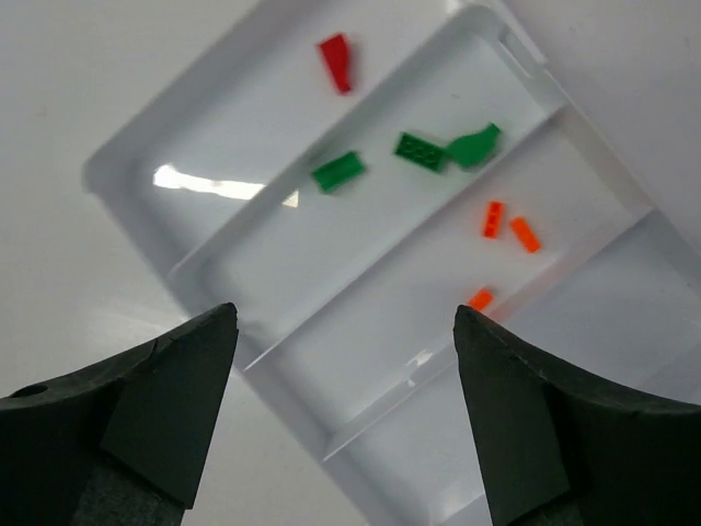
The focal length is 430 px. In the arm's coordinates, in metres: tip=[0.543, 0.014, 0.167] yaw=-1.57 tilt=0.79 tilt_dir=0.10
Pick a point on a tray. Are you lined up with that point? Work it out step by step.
Tray: pixel (346, 282)
Where the gripper would land if lowered vertically: (376, 268)
Error right in the picture ≈ -0.020 m
Error up in the picture ≈ -0.010 m
Picture right, in the arm's axes = (cos(yaw), sin(yaw)) = (cos(-1.57), sin(-1.57)) = (0.001, -1.000)
Picture up, in the arm's axes = (-sin(yaw), cos(yaw)) = (1.000, 0.001)
Move = error right × picture right + error up × picture up = -0.020 × (0.001, -1.000) + (-0.010) × (1.000, 0.001) = (-0.010, 0.020) m
Target = tip + move = (0.543, 0.014) + (-0.010, 0.020) = (0.533, 0.034) m
Distance to move = √((-0.010)² + 0.020²) = 0.022 m
Lined up (within 0.02 m)? 0.022 ≥ 0.02, so no
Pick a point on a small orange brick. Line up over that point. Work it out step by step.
Small orange brick: pixel (519, 225)
Where the gripper would land if lowered vertically: (376, 268)
Error right in the picture ≈ 0.094 m
Error up in the picture ≈ 0.030 m
Picture right, in the arm's axes = (cos(yaw), sin(yaw)) = (cos(-1.57), sin(-1.57)) = (0.001, -1.000)
Picture up, in the arm's axes = (-sin(yaw), cos(yaw)) = (1.000, 0.001)
Move = error right × picture right + error up × picture up = 0.094 × (0.001, -1.000) + 0.030 × (1.000, 0.001) = (0.030, -0.094) m
Target = tip + move = (0.543, 0.014) + (0.030, -0.094) = (0.573, -0.080) m
Distance to move = √(0.030² + (-0.094)²) = 0.099 m
Already lined up (within 0.02 m)? 0.099 ≥ 0.02, so no
